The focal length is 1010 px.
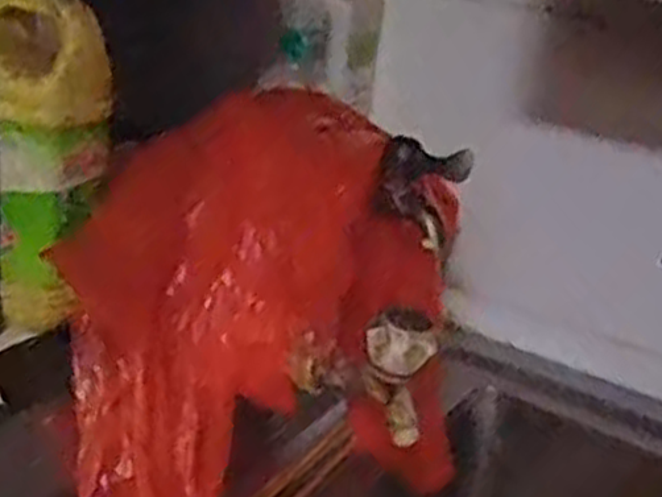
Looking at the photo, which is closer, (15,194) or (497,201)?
(15,194)

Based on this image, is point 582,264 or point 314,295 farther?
point 582,264

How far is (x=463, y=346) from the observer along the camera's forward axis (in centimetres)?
103.8

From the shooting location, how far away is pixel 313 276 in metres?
0.647

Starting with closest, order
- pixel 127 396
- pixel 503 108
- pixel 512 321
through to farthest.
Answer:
pixel 127 396 < pixel 503 108 < pixel 512 321

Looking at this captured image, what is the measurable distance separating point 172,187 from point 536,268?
498 mm

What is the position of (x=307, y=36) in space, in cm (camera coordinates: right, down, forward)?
(-2.1, -19.7, 94.3)

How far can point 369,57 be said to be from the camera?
1.044m

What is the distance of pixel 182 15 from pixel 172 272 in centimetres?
39.0

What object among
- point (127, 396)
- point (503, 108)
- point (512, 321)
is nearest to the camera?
point (127, 396)

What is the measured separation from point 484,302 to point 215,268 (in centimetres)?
52.7

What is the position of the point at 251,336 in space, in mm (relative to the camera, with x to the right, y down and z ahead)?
(-52, 58, 661)

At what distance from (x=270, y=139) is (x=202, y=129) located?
0.049 metres

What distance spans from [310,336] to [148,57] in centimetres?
44.5

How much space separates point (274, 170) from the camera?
27.57 inches

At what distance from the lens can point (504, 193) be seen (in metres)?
1.050

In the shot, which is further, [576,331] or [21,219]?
[576,331]

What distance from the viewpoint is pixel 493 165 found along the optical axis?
105.1 cm

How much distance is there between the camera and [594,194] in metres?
0.961

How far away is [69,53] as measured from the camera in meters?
0.619

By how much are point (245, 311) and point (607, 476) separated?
0.496 m

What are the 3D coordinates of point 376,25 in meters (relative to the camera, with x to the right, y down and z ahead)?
(0.046, -0.224, 1.021)

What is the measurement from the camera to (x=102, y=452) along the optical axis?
63.7 centimetres
